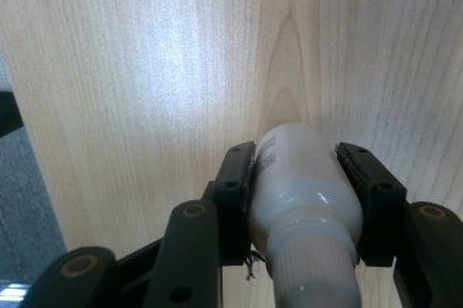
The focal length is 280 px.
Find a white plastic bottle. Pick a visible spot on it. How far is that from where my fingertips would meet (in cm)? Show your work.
Where the fingertips would meet: pixel (290, 170), depth ≈ 11.2 cm
White plastic bottle: pixel (305, 218), depth ≈ 6.7 cm
Forward = object depth − fingertip depth = 6.7 − 11.2 = -4.5 cm
Right of the fingertips ≈ 0.0 cm
Down from the fingertips ≈ 0.9 cm
Distance = √(forward² + right² + down²) = √((-4.5)² + 0.0² + 0.9²) = 4.6 cm
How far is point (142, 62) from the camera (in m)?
0.123
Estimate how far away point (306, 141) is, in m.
0.093
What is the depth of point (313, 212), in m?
0.068
